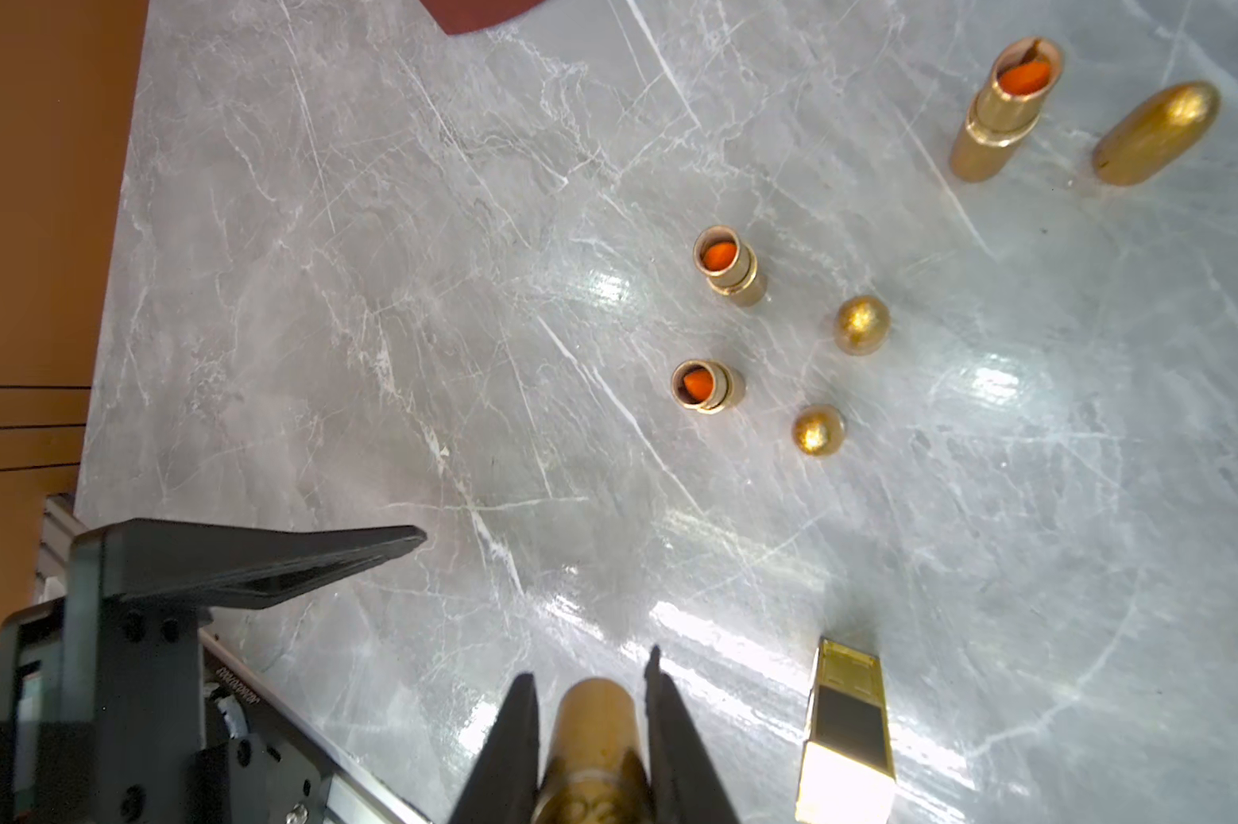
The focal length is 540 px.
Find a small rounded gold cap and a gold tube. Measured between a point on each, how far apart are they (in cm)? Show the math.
Small rounded gold cap: pixel (861, 324), depth ≈ 18.3 cm
Gold tube: pixel (1174, 116), depth ≈ 15.1 cm
Offset in the image plane ≈ 8.9 cm
Depth offset = 18.3 − 15.1 = 3.2 cm
Distance = √(offset in the image plane² + depth offset²) = √(8.9² + 3.2²) = 9.5 cm
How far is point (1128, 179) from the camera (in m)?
0.179
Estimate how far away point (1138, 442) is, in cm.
18.0
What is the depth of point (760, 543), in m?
0.232
